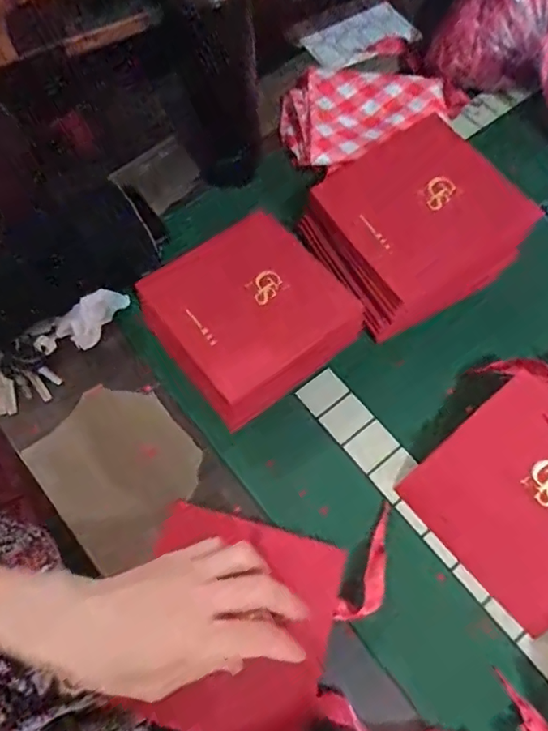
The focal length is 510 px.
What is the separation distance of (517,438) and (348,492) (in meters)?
0.136

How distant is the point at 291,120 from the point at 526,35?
0.248 m

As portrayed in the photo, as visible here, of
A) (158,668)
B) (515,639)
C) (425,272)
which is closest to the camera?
(158,668)

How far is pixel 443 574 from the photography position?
38.6 centimetres

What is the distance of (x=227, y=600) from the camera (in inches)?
11.90

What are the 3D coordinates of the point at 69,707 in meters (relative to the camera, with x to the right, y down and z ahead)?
(-0.168, 0.281, 0.417)

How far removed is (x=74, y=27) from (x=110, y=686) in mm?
476

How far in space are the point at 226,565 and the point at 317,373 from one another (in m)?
0.188

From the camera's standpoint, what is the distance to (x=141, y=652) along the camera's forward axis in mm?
288

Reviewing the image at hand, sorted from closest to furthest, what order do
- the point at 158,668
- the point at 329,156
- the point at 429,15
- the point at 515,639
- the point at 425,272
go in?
1. the point at 158,668
2. the point at 515,639
3. the point at 425,272
4. the point at 329,156
5. the point at 429,15

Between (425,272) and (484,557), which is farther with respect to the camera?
(425,272)

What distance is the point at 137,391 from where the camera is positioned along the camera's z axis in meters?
0.443

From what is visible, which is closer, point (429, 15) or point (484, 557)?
point (484, 557)

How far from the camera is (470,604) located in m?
0.378

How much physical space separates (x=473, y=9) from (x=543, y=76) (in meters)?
0.099

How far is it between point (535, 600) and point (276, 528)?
193 mm

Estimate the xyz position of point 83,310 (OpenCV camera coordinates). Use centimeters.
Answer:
(-17.0, -4.9, 45.2)

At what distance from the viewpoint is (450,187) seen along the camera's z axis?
0.434m

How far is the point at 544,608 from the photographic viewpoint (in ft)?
1.191

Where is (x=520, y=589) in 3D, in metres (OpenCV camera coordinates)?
(0.180, 0.163, 0.370)

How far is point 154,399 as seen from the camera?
443mm

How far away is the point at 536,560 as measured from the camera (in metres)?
0.370

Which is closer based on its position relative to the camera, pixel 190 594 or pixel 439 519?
pixel 190 594
